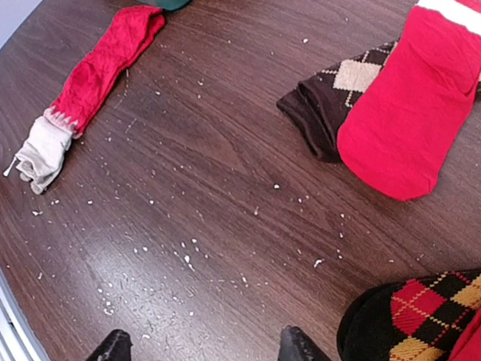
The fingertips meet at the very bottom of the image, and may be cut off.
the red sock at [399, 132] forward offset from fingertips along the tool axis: 0.13 meters
